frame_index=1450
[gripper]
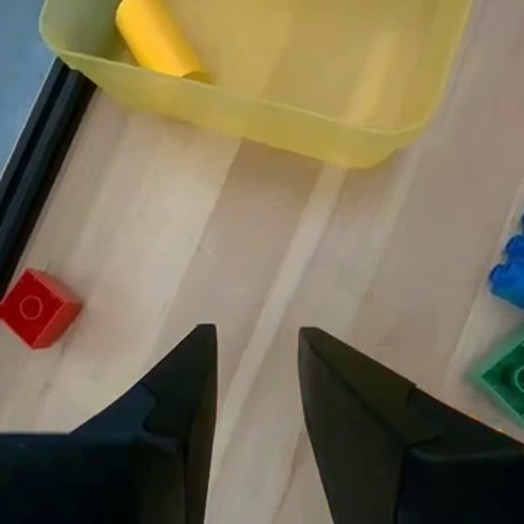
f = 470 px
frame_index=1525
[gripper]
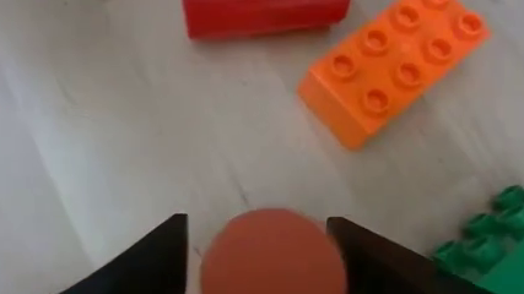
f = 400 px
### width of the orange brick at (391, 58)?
3.1 centimeters

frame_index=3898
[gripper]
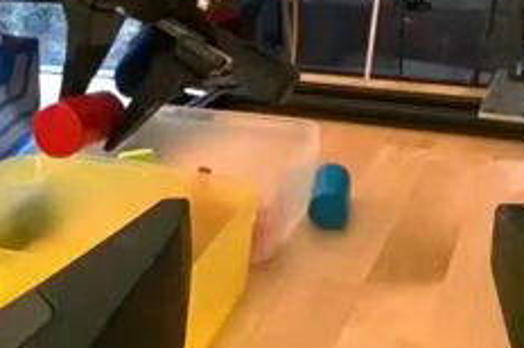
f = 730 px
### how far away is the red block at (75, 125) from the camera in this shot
39.4 centimeters

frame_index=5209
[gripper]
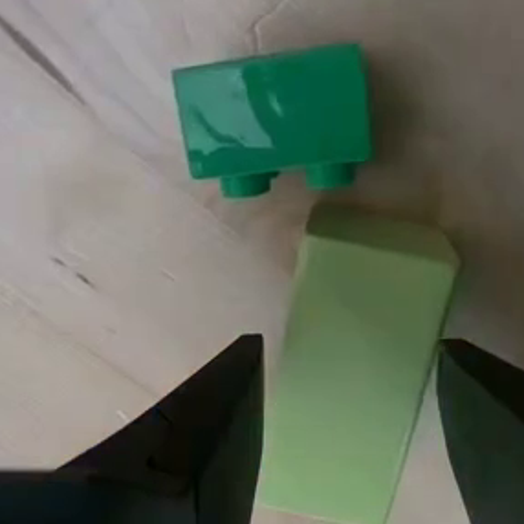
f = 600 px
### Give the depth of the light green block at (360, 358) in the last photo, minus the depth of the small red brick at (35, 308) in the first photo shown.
-14.2 centimeters

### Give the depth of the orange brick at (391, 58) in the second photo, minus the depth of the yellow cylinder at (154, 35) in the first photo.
-11.4 centimeters

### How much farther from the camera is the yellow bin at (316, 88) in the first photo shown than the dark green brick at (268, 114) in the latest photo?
16.0 centimeters

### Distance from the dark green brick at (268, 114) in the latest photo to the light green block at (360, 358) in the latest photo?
4.9 centimeters

